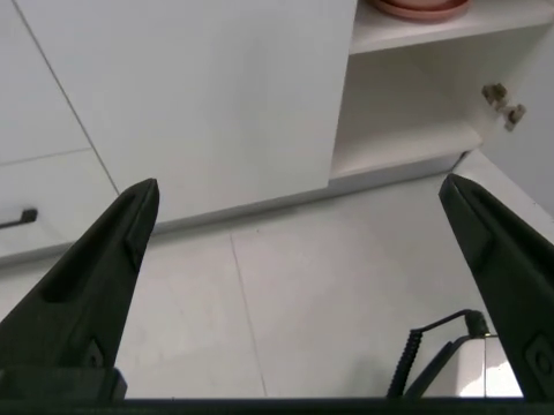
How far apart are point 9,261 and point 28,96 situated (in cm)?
47.0

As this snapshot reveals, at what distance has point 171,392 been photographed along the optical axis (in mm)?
635

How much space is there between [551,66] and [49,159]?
83.6 centimetres

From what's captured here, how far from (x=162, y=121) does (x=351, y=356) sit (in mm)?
512

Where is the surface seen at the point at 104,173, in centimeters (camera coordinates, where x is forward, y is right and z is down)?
(58.9, -27.2, -5.3)

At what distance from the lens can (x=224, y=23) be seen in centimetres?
44.8

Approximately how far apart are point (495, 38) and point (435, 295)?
0.520m

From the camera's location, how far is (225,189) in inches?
27.16

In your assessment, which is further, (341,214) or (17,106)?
(341,214)

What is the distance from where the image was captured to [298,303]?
73.5 cm

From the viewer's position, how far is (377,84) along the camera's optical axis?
95.9 centimetres

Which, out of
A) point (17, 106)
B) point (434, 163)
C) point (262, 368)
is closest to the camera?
point (17, 106)

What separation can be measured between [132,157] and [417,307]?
23.16 inches

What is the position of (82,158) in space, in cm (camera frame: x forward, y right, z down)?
(55.6, -28.9, -7.3)

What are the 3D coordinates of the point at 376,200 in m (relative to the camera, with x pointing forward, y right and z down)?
(0.892, 0.235, -0.017)

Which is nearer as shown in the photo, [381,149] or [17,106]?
[17,106]

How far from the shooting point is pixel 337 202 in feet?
2.906

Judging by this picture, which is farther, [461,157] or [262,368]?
[461,157]

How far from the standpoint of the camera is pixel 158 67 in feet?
1.544

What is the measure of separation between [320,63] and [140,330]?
0.565m

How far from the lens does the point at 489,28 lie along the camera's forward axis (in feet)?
1.971

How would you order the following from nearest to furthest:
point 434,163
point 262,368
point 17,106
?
point 17,106, point 262,368, point 434,163

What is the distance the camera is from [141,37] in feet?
1.430
